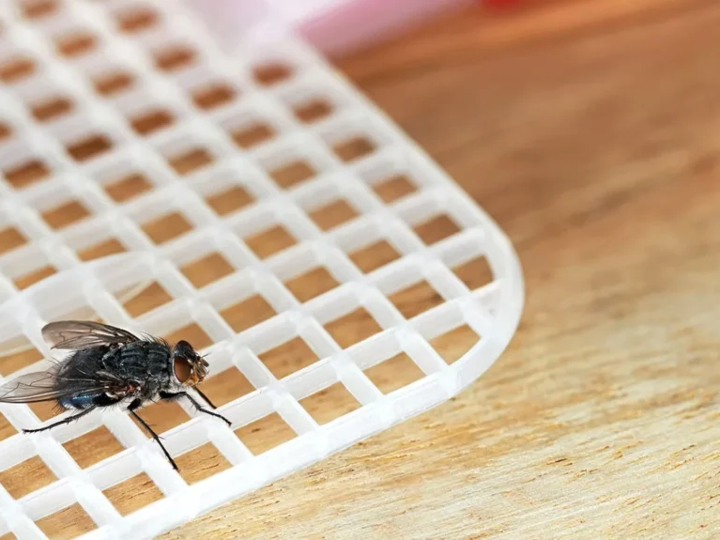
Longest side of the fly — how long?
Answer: about 1.1 centimeters
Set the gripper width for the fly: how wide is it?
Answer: about 0.4 centimeters
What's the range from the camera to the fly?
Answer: about 9.2 centimeters
